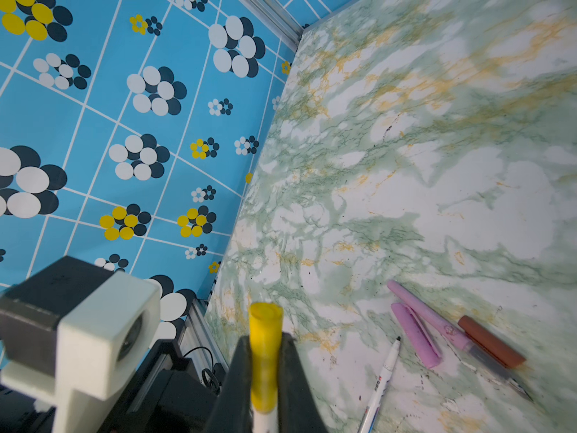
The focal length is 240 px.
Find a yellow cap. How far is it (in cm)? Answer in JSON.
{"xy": [265, 313], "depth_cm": 8.2}
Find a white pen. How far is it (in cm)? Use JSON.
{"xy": [386, 373], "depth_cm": 24.7}
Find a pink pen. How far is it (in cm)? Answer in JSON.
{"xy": [446, 328], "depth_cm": 21.7}
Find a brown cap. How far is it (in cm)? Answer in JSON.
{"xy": [484, 339], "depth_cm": 19.6}
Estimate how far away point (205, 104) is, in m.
0.588
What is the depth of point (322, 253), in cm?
36.2
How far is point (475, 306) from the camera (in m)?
0.213
